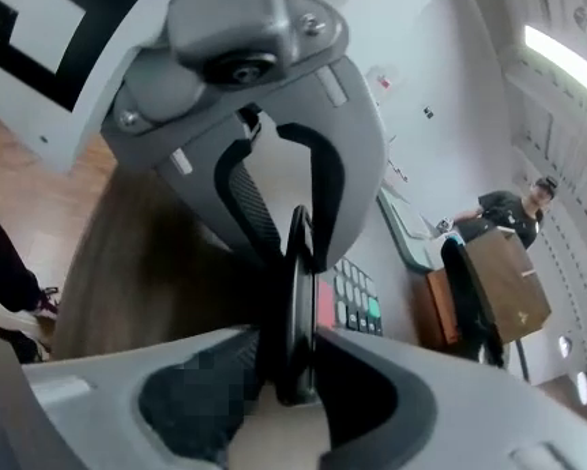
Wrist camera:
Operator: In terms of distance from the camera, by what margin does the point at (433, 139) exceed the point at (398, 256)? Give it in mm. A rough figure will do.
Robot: 2273 millimetres
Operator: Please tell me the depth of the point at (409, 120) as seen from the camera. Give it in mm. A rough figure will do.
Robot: 2369 millimetres
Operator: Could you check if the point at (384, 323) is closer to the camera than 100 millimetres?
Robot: No
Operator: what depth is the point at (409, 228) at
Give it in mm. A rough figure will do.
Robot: 445 millimetres
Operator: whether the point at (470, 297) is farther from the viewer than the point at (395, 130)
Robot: No
